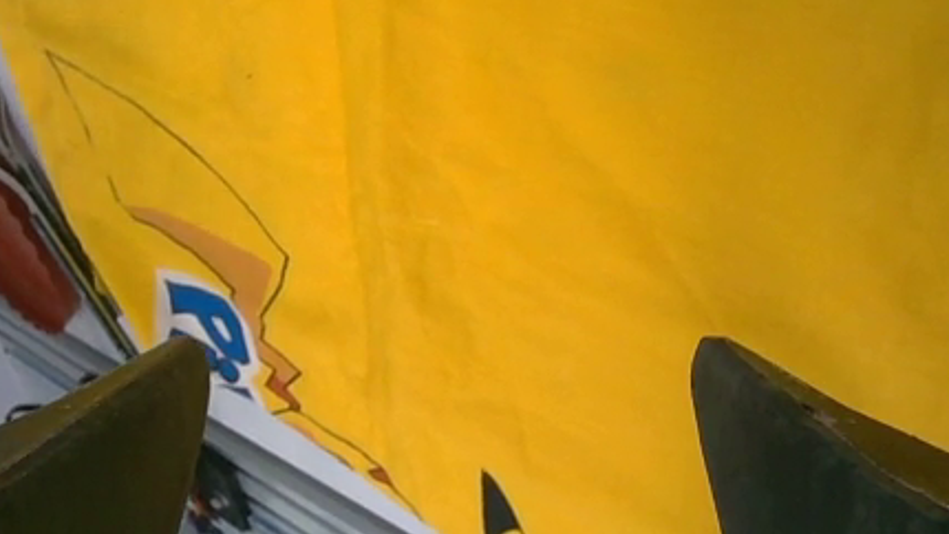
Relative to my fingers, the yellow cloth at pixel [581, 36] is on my right.
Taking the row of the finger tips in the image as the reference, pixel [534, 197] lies above it.
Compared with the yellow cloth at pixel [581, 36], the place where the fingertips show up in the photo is lower.
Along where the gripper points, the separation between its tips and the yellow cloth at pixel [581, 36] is 4.0 in.
